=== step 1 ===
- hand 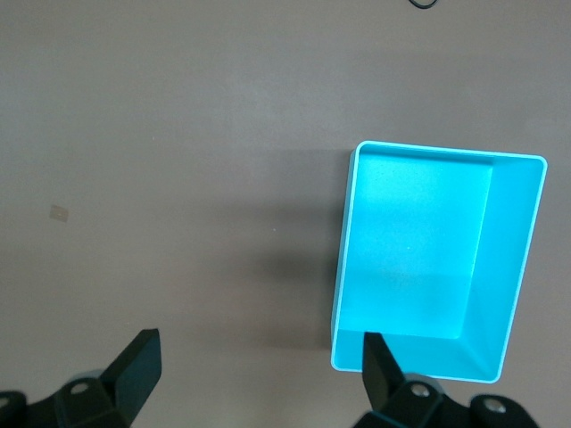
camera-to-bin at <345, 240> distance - 18.2in.
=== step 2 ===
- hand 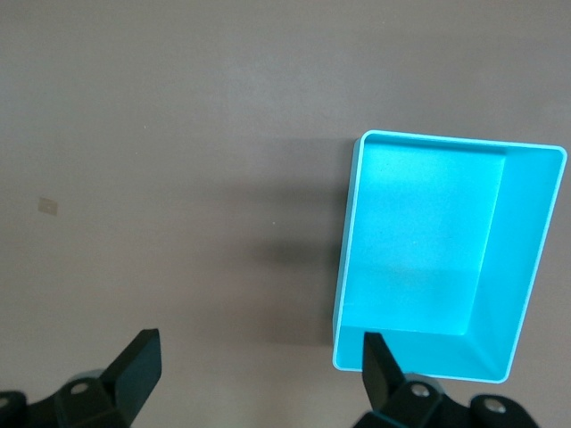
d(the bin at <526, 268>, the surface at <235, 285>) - 16.1in.
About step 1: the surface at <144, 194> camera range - 21.7in.
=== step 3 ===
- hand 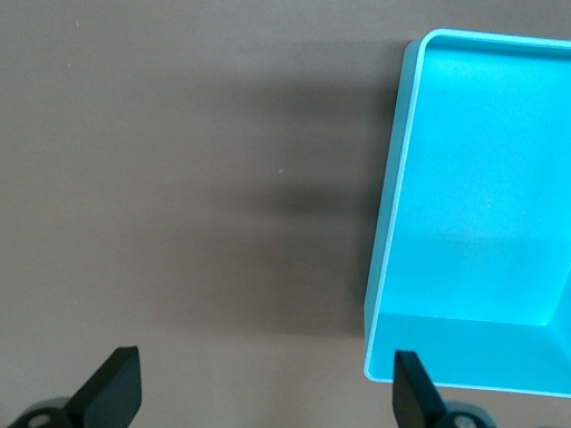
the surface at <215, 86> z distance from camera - 16.3in.
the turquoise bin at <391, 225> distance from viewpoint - 14.1in.
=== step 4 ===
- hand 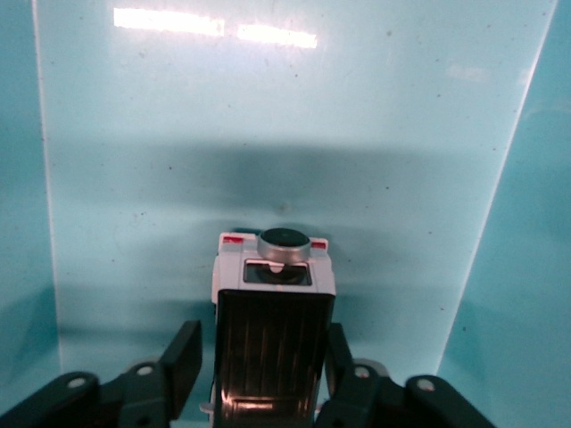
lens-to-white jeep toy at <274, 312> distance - 5.0in.
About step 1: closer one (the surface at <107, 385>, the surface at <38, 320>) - The surface at <107, 385>.
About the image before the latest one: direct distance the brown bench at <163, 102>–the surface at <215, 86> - 2.2in.
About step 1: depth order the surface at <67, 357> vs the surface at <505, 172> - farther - The surface at <67, 357>.
